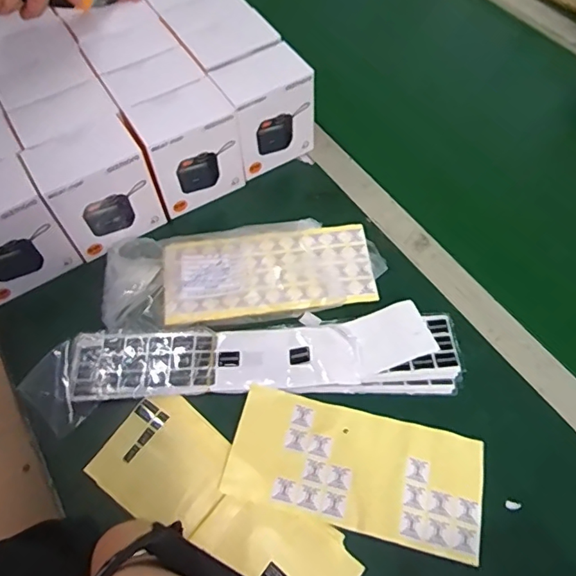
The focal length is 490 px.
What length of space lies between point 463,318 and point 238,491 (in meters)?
0.27

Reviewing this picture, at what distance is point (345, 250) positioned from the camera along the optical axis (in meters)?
0.53

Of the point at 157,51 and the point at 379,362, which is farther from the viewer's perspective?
the point at 157,51

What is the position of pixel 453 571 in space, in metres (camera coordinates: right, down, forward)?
(0.126, 0.215, 0.382)

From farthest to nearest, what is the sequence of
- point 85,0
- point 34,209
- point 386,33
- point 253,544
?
point 386,33
point 85,0
point 34,209
point 253,544

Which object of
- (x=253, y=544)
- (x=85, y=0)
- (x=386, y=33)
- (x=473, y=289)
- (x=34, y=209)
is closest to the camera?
(x=253, y=544)

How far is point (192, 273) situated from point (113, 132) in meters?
0.16

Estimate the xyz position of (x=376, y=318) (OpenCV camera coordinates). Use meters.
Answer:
(0.086, 0.029, 0.482)

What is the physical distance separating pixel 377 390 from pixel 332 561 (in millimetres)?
142

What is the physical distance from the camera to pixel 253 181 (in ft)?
1.94

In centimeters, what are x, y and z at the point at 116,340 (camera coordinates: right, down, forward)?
(-16.6, 5.1, 48.3)

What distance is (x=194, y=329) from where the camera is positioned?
1.593ft

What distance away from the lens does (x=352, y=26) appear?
3.371ft

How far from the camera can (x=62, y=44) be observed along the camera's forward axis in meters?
0.54

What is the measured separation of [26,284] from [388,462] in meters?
0.40

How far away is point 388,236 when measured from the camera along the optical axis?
1.780ft

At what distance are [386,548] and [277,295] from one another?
0.24 metres

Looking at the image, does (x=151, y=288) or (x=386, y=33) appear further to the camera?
(x=386, y=33)

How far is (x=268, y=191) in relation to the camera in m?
0.61

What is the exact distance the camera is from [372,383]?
452 mm

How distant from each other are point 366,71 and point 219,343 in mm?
828

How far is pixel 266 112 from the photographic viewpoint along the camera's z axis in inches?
20.59

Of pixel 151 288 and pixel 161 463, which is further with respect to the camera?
pixel 151 288
